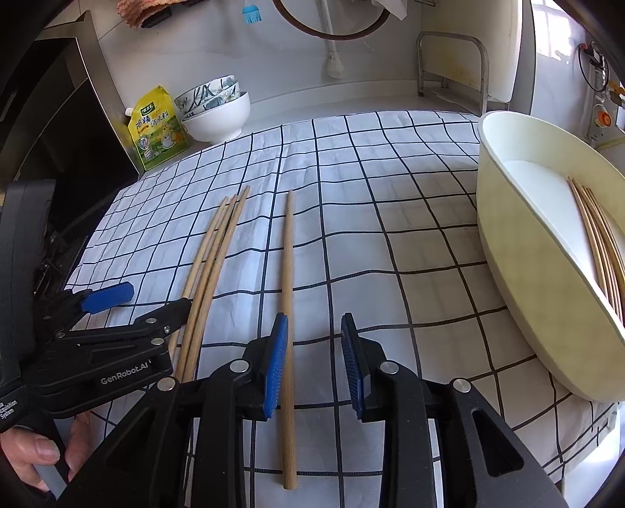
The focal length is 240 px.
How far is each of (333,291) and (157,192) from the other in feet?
1.11

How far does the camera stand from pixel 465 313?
0.409 feet

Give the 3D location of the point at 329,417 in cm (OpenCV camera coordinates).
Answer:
(0.8, 7.8, 10.6)

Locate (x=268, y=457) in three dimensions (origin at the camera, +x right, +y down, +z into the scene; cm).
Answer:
(-2.4, 10.1, 9.5)

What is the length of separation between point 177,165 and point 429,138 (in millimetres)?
396

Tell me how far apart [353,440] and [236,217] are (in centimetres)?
20.5

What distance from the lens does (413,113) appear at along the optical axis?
27.3 centimetres

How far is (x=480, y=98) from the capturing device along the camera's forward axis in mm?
242

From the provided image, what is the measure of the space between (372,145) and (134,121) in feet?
1.68

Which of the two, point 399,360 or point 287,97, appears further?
point 287,97

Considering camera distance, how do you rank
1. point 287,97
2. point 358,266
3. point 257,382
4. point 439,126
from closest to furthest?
point 257,382
point 358,266
point 439,126
point 287,97

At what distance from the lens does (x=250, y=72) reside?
0.35 m

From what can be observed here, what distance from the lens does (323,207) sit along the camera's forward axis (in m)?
0.20

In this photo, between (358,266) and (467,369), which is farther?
(358,266)

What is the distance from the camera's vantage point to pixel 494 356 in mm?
103

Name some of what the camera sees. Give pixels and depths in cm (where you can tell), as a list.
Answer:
- metal rack (485, 72)
- single chopstick (288, 281): 16.4 cm
- cream oval tray (520, 281): 9.1 cm

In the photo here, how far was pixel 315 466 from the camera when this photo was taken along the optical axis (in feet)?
0.29

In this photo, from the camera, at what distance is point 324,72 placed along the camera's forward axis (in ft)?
1.24
